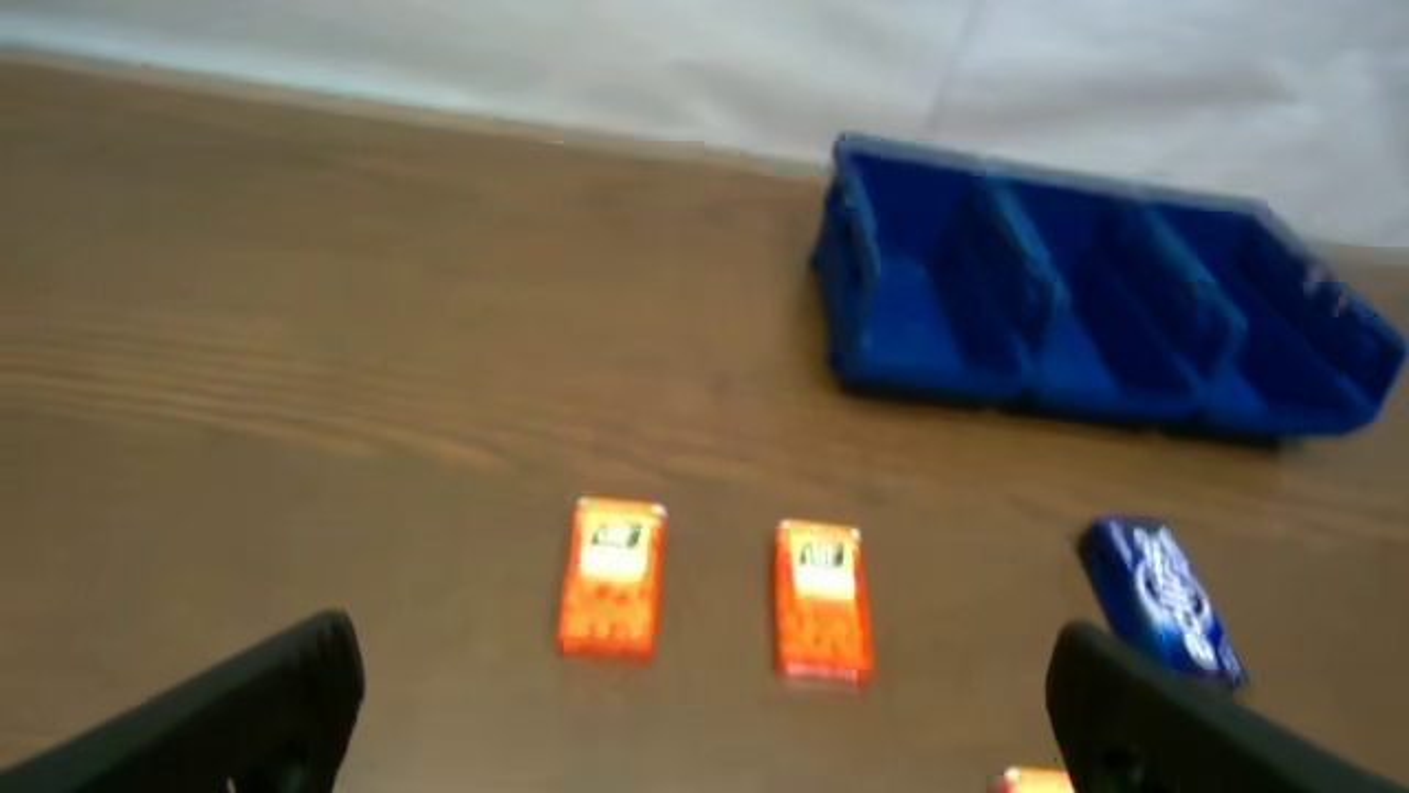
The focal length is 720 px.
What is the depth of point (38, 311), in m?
0.357
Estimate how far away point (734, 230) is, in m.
0.506
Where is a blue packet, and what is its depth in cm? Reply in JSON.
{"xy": [1152, 595], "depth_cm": 30.7}
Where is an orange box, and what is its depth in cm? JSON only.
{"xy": [619, 527], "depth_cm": 30.4}
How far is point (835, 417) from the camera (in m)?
0.388
